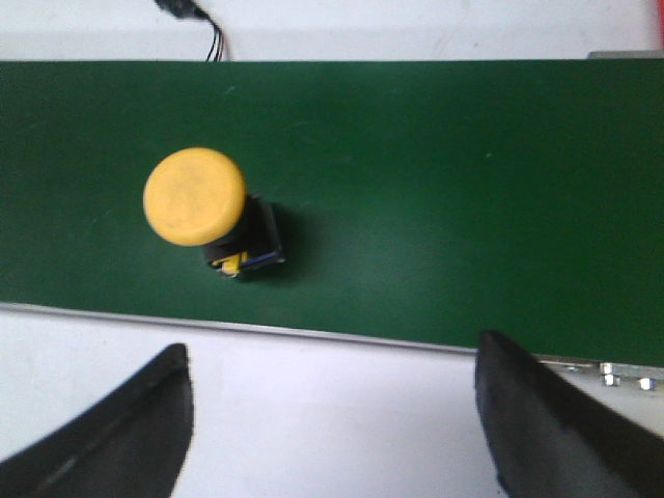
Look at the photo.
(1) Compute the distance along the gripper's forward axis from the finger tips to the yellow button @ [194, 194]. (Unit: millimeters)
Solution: 79 mm.
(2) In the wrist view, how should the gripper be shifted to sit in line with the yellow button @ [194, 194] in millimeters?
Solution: 52 mm to the left and 21 mm up.
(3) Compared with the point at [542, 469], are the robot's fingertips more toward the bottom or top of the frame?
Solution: Top.
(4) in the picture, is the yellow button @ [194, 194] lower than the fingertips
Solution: No.
